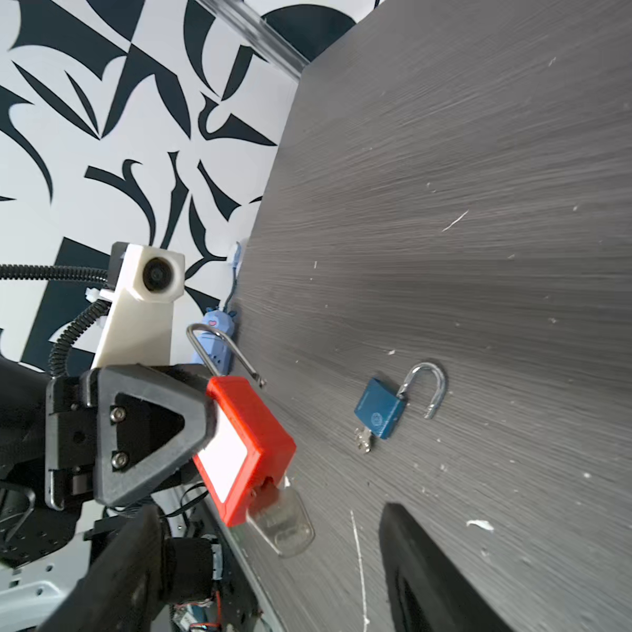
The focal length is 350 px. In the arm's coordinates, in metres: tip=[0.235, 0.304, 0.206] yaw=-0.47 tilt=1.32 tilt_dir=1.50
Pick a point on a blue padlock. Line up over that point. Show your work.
Blue padlock: at (381, 404)
Going straight down, the gripper lands at: (579, 556)
Error right in the picture ≈ -0.090 m
Error up in the picture ≈ 0.107 m
Picture right, in the arm's axes = (cos(yaw), sin(yaw)) = (cos(-0.47), sin(-0.47)) = (0.892, -0.453)
Picture up, in the arm's axes = (-sin(yaw), cos(yaw)) = (0.453, 0.892)
Move = error right × picture right + error up × picture up = -0.090 × (0.892, -0.453) + 0.107 × (0.453, 0.892) = (-0.032, 0.136) m
Target = tip + move = (0.235, 0.304) + (-0.032, 0.136) = (0.203, 0.440) m
Length of the move = √((-0.032)² + 0.136²) = 0.140 m
Lined up before the move (within 0.02 m)? 0.140 ≥ 0.02, so no
